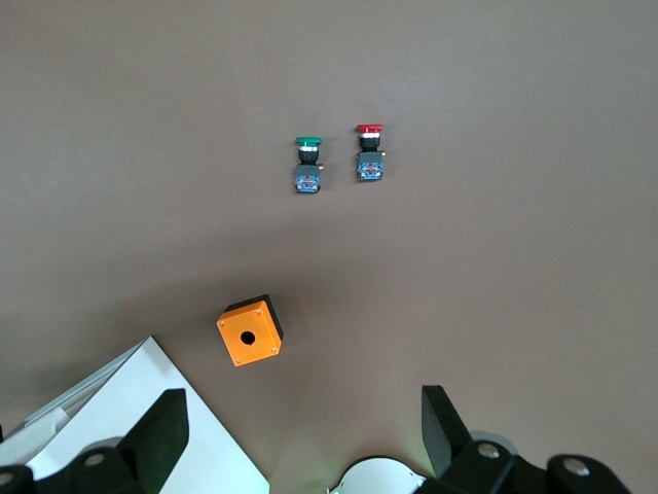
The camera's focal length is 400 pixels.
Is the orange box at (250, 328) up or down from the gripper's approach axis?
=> You'd move down.
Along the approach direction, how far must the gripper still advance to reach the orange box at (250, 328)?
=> The orange box is 0.415 meters ahead.
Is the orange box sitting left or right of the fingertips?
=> Left, no doubt.
